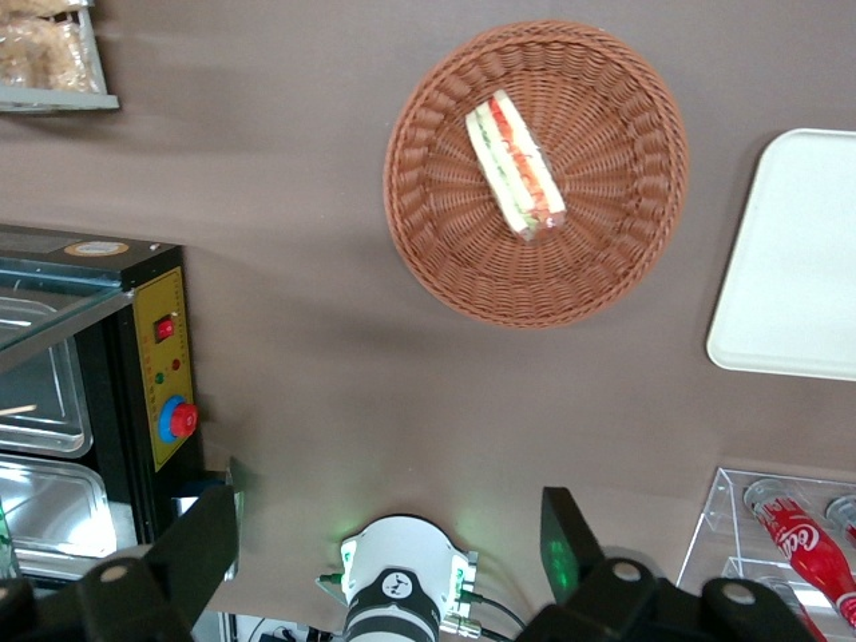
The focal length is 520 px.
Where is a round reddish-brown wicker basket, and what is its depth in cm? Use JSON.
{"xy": [428, 228], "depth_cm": 56.9}
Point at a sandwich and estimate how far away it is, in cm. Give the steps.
Location: (515, 167)
Endpoints: (486, 177), (539, 152)
Size in pixels = sqrt((539 - 486)**2 + (177 - 152)**2) = 59 px
Actual size ~ 5.1 cm
Distance = focal length * actual size / size in pixels = 520 * 5.1 / 59 = 44.9 cm
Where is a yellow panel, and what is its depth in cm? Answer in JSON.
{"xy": [161, 361], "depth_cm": 59.9}
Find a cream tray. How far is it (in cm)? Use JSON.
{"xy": [788, 268], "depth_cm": 56.6}
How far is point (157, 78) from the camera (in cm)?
55.4
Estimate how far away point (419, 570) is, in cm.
65.8
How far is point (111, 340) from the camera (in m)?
0.529
